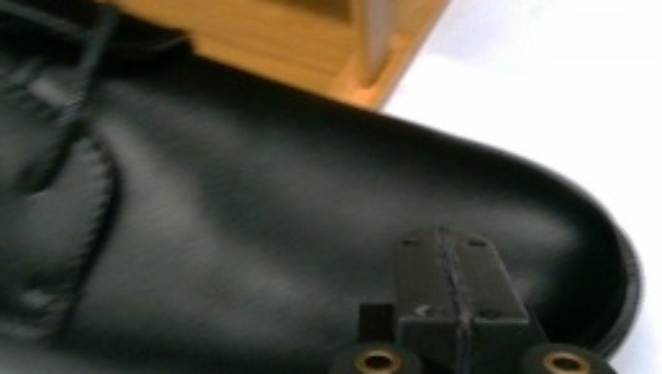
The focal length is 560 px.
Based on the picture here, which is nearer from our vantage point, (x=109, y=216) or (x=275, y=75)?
(x=109, y=216)

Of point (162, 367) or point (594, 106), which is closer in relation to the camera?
point (162, 367)

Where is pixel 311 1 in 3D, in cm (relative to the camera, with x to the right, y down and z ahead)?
(-0.8, -8.5, 26.5)

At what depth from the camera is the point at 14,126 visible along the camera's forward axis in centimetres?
12.8

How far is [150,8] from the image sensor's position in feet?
0.894

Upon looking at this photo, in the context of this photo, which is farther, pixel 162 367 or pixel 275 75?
pixel 275 75

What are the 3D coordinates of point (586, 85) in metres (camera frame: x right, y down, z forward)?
(0.109, -0.043, 0.232)

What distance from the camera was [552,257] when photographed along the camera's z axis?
112mm

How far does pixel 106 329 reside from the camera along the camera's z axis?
12.5cm

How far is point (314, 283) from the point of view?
4.74 inches

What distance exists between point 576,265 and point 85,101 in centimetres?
11.3

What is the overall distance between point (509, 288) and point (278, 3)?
215 millimetres

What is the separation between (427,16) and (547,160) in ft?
0.279

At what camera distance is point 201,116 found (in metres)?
0.136

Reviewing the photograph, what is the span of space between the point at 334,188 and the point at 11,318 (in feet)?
0.252

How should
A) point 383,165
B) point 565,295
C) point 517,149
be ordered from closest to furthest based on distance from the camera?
point 565,295
point 383,165
point 517,149

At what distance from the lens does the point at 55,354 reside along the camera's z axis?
0.420 ft

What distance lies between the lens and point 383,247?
118 mm

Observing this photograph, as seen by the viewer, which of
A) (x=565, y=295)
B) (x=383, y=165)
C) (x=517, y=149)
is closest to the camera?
(x=565, y=295)

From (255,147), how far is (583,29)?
189 millimetres

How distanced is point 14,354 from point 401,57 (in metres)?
0.172

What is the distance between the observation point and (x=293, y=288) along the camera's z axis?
0.409ft

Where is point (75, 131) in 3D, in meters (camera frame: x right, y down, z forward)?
(-0.056, -0.012, 0.129)
